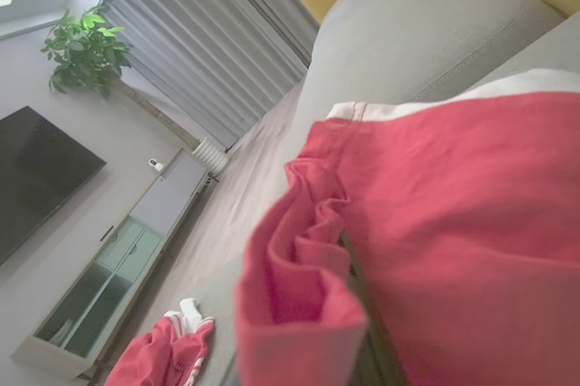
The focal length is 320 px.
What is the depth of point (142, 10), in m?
3.28
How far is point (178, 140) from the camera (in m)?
3.59
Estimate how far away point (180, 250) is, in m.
2.57
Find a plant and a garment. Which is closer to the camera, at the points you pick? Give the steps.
Plant: at (84, 47), depth ≈ 270.7 cm
Garment: at (149, 381), depth ≈ 31.5 cm
Comparison: 31.5 < 270.7
Closer: garment
